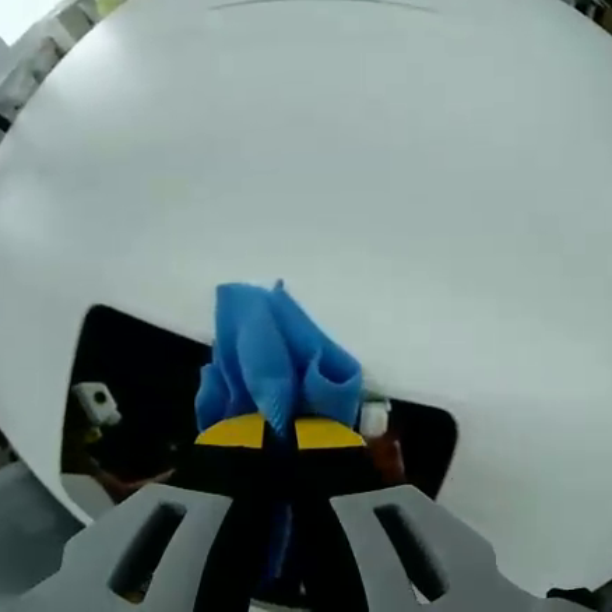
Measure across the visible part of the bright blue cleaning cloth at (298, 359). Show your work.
True size: about 6.3 cm
Endpoints: (213, 354), (358, 364)
Apparent size = sqrt((358 - 213)^2 + (364 - 354)^2) = 145 px
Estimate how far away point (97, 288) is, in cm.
18.2
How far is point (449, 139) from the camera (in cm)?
14.8
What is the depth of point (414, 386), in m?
0.122
